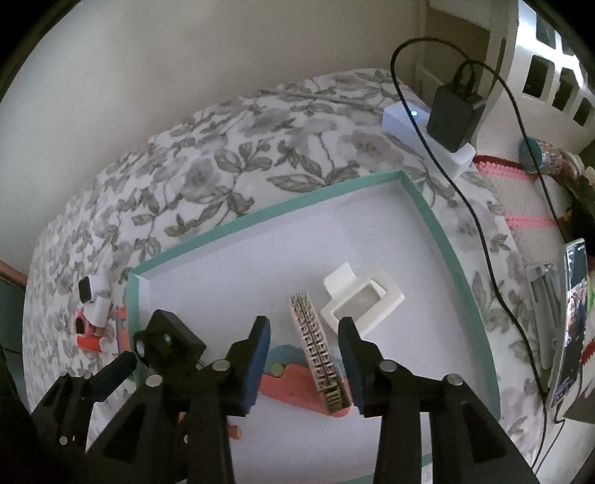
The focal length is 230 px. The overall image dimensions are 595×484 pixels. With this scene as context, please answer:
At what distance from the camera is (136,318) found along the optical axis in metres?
0.181

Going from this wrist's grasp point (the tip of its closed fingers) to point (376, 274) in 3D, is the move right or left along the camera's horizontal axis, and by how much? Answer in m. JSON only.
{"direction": "right", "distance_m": 0.050}

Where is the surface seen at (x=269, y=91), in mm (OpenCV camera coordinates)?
(-56, -295, 311)

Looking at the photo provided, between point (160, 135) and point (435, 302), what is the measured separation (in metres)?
0.508

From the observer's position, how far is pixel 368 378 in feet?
0.234

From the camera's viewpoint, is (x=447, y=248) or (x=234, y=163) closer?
(x=447, y=248)

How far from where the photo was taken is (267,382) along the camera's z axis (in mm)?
141

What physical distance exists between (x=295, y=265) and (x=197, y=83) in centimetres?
41.7

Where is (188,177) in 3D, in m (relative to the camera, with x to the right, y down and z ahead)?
(-0.148, -0.110, 0.259)

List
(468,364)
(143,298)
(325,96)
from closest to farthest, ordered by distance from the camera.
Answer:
(468,364), (143,298), (325,96)

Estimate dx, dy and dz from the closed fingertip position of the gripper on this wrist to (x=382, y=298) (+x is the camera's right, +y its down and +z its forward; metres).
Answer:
(0.051, -0.014, 0.011)

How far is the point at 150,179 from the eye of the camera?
284 millimetres

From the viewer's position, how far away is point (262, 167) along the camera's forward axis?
0.240 meters

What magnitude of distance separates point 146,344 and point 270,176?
0.680ft

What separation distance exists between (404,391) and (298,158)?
0.238m

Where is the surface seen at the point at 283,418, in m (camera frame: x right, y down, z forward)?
(-0.014, 0.121, 0.148)

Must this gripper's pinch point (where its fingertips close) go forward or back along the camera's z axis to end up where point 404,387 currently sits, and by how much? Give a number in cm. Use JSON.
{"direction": "back", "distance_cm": 6.6}

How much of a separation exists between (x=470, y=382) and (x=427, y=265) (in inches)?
4.24

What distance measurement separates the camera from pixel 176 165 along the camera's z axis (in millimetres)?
279

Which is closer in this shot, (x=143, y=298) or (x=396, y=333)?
(x=396, y=333)

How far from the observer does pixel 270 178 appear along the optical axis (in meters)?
0.233

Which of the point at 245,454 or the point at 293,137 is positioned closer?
the point at 245,454

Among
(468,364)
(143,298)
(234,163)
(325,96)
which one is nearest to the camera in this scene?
(468,364)

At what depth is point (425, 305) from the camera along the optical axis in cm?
16.0

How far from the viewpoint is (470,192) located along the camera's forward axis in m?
0.187

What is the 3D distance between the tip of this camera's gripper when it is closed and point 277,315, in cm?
5.3

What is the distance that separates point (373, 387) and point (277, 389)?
0.297 ft
